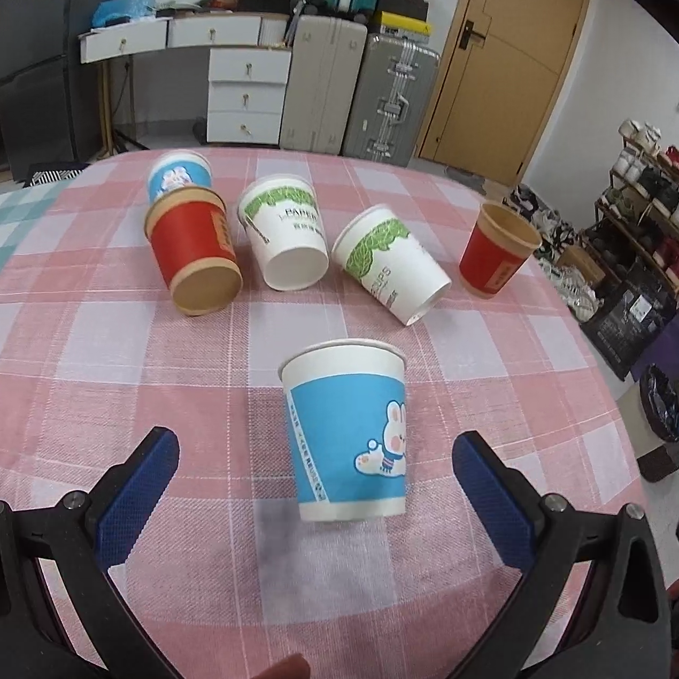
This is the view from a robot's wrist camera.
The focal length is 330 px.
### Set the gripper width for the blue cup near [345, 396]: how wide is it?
Something like 0.060 metres.

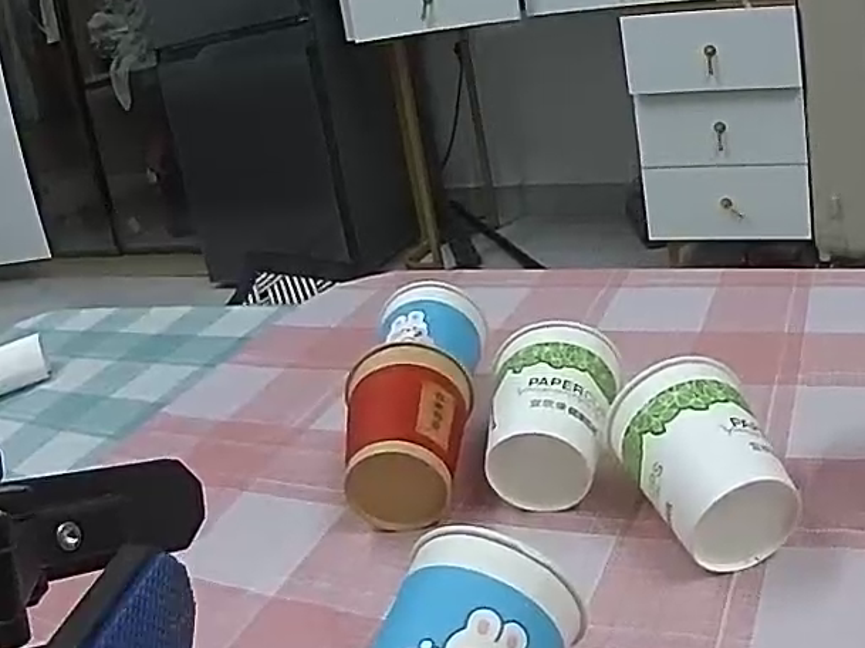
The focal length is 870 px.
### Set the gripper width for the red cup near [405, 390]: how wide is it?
Something like 0.062 metres.

